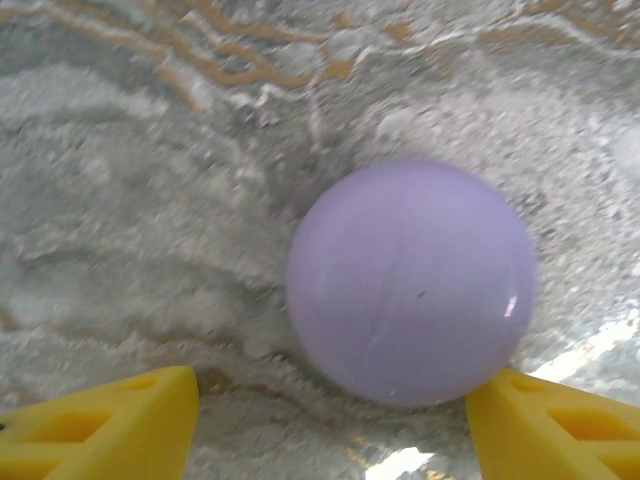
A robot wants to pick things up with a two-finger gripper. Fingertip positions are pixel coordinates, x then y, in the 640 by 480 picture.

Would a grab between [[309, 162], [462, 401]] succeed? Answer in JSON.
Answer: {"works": true}

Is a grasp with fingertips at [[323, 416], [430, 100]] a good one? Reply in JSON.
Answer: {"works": true}

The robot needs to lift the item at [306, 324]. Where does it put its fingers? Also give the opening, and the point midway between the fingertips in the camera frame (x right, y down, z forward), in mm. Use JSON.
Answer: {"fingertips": [[286, 382], [525, 157]], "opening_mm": 73, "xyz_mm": [19, 8, 88]}

